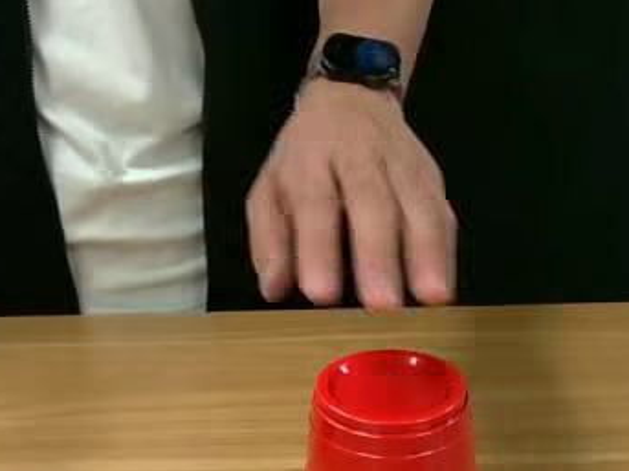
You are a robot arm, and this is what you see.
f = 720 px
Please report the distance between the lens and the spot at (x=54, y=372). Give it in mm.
The depth at the spot at (x=54, y=372) is 547 mm.

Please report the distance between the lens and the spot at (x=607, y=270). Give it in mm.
The depth at the spot at (x=607, y=270) is 992 mm.

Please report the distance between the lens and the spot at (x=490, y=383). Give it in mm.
The depth at the spot at (x=490, y=383) is 504 mm.

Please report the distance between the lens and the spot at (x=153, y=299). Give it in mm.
The depth at the spot at (x=153, y=299) is 695 mm.

